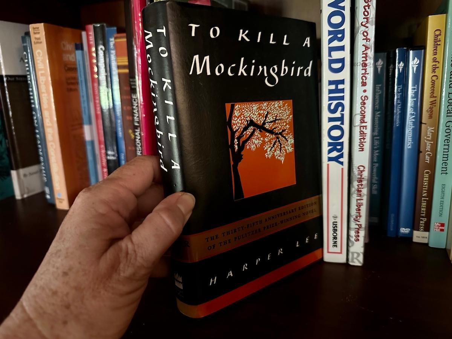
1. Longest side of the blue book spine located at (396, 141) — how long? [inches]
7.3
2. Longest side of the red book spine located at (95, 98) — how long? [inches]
7.1
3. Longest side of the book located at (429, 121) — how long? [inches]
8.5
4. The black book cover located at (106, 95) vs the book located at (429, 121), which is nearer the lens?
book
